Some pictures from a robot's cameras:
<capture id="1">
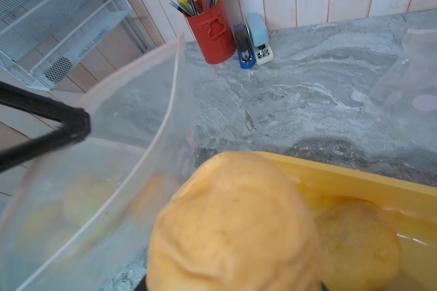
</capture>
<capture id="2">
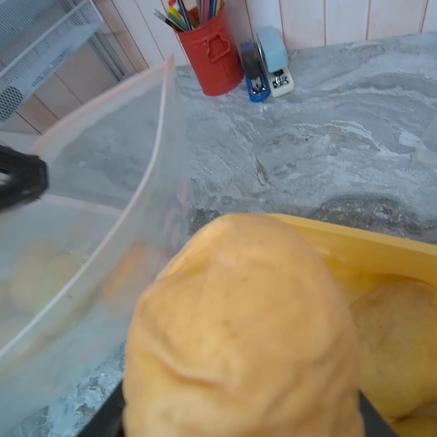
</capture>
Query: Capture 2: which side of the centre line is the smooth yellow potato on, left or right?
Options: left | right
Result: right
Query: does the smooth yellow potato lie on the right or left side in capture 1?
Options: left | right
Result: right
